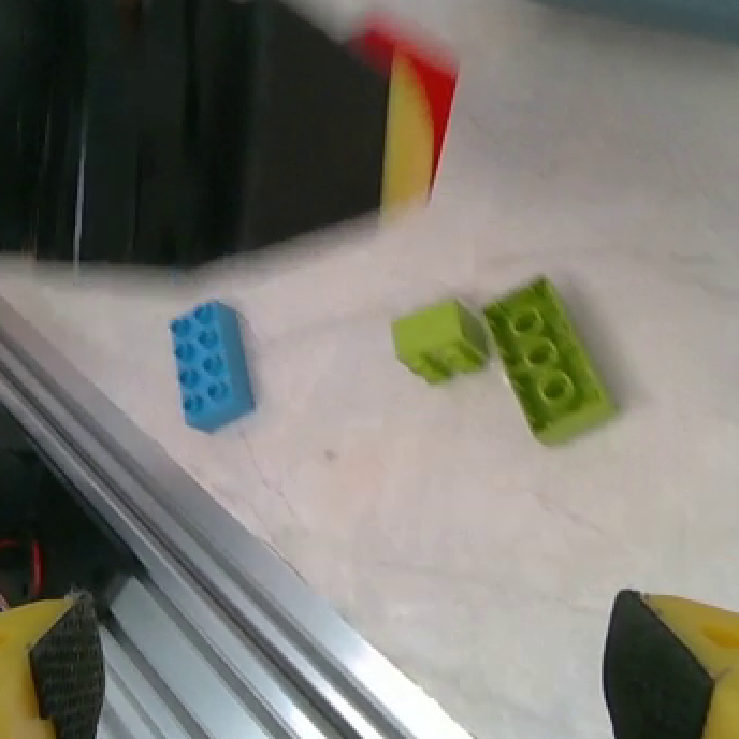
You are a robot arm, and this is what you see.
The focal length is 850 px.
Input: Which is horizontally closer to the image's right edge, the small lime green studded brick at (441, 340) or the blue lego at (207, 336)?
Output: the small lime green studded brick
Input: If the gripper's shell got scuffed by the blue lego at (207, 336), which side, right or left in the camera's view, would the scuff least likely be on?
Output: right
